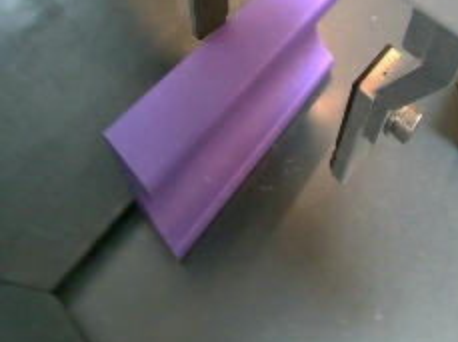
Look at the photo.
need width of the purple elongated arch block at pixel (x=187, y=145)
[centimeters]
Around 6.7 centimeters across.
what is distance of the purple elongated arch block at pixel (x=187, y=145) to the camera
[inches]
Around 5.3 inches.
